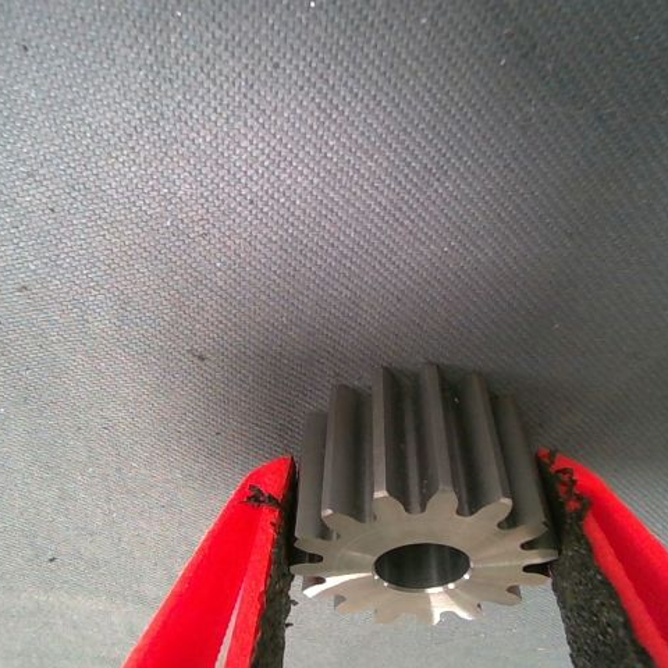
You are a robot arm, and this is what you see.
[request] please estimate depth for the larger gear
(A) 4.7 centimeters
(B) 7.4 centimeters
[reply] (B) 7.4 centimeters
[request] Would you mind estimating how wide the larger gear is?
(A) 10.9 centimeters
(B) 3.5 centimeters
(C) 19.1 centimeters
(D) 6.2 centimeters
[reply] (B) 3.5 centimeters
